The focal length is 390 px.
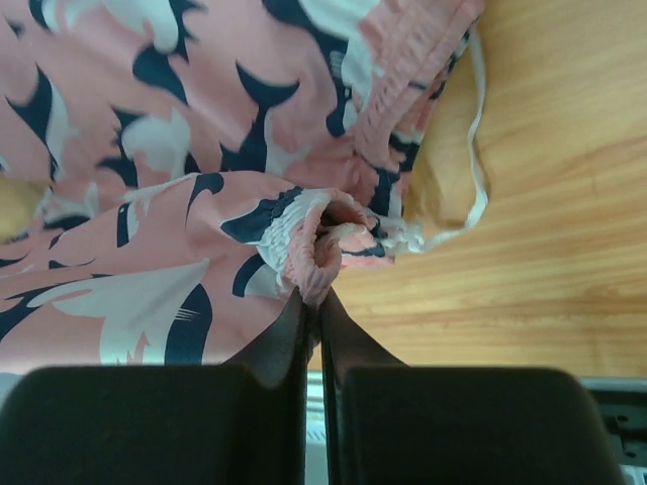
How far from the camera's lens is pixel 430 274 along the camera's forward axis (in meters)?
0.276

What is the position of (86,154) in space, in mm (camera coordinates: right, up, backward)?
(-194, 72, -323)

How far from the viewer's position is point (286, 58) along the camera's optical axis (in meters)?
0.219

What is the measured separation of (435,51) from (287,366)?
16.8cm

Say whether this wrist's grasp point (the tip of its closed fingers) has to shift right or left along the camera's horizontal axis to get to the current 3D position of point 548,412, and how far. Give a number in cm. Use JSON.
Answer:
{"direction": "right", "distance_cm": 1.9}

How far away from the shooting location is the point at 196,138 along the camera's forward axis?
0.901 ft

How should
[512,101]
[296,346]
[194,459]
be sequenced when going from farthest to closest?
1. [512,101]
2. [296,346]
3. [194,459]

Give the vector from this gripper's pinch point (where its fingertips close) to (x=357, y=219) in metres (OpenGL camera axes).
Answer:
(0.018, 0.029, -0.022)

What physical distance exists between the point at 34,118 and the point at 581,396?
39.8 centimetres

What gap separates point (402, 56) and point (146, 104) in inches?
7.28

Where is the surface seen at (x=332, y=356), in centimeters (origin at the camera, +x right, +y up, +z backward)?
(0.3, -2.4, -8.2)

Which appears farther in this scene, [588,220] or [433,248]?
[433,248]

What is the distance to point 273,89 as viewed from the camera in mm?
233

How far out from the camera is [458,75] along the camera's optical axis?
197 mm

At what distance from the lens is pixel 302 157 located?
0.249 metres

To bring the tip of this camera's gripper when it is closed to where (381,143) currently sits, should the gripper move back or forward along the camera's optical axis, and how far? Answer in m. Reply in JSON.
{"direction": "forward", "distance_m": 0.069}

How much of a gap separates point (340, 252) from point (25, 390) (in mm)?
119

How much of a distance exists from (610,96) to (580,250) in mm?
86

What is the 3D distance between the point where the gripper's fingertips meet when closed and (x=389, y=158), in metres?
0.107

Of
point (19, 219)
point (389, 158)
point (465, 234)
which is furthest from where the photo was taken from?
point (19, 219)

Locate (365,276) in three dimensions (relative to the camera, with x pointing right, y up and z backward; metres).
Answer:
(0.036, -0.027, -0.302)

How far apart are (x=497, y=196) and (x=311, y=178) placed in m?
0.110

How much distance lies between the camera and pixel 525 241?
233 millimetres

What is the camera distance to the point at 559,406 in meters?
0.031

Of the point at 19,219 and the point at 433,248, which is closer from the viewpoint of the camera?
the point at 433,248

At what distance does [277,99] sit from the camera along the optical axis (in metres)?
0.236

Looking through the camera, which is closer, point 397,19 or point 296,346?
point 296,346
